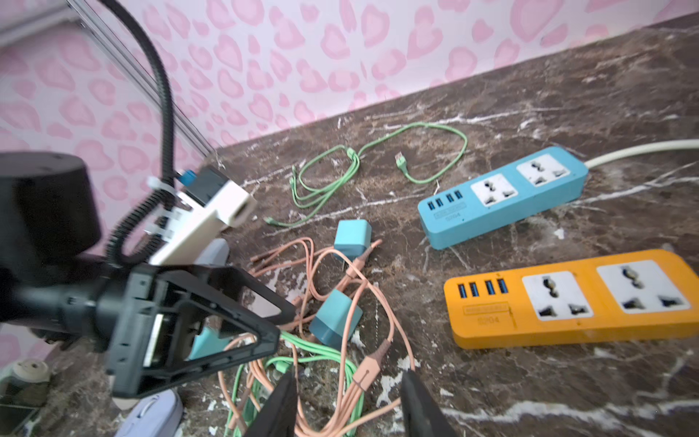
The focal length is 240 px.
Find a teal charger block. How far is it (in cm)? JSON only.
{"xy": [353, 237], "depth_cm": 30.0}
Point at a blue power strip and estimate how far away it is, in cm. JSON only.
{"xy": [542, 181], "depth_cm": 24.7}
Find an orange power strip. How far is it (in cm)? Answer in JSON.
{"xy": [627, 296], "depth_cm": 17.1}
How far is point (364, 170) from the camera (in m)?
0.421
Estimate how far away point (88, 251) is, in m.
0.184
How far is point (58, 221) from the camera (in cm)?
16.1
